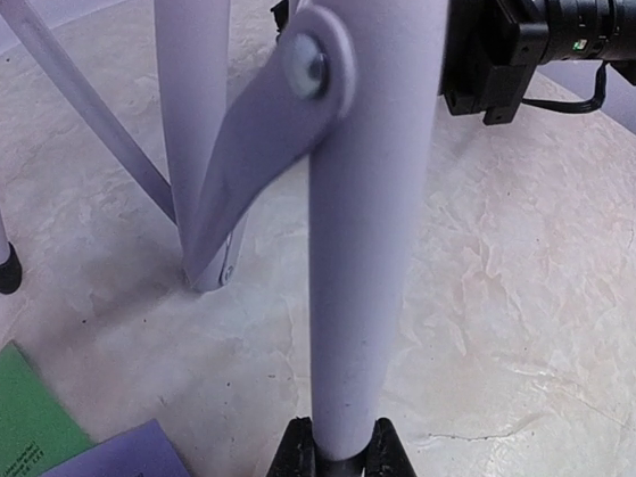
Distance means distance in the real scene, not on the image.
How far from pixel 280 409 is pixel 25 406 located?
11.4cm

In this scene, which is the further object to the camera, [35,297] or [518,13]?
[35,297]

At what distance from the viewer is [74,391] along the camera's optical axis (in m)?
0.14

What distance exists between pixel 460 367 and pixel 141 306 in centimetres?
15.4

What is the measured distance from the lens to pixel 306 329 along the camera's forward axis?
182 millimetres

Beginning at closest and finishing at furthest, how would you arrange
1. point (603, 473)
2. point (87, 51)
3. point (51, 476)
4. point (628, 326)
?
1. point (51, 476)
2. point (603, 473)
3. point (628, 326)
4. point (87, 51)

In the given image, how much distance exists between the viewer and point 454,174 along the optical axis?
0.27m

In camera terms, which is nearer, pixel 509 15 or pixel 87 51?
pixel 509 15

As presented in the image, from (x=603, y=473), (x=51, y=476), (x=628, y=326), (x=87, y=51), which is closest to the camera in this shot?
(x=51, y=476)

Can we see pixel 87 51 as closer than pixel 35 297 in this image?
No

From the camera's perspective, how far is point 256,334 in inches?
6.95

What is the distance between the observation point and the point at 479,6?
0.424 ft

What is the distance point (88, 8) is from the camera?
39.8cm

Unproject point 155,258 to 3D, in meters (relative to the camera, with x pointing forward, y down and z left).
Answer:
(0.191, 0.010, 0.082)

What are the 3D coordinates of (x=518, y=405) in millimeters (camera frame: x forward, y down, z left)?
(169, 82, -97)

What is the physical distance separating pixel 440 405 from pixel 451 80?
5.80 inches

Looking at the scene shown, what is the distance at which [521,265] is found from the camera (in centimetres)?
22.6

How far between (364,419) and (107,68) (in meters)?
0.35

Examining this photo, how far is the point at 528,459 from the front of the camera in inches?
5.96

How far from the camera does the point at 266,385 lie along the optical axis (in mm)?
162

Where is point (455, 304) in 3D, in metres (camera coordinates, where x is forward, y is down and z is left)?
(0.202, 0.035, -0.072)

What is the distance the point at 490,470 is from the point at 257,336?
4.84 inches
